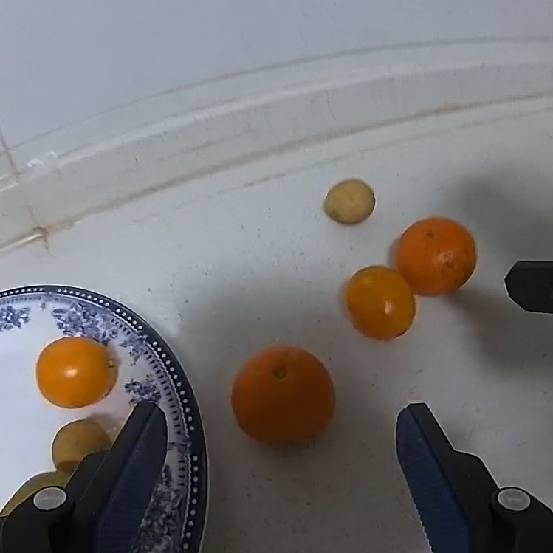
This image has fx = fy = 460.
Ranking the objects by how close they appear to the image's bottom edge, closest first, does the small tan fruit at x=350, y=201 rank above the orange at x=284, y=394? no
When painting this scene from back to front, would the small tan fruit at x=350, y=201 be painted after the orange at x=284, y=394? no
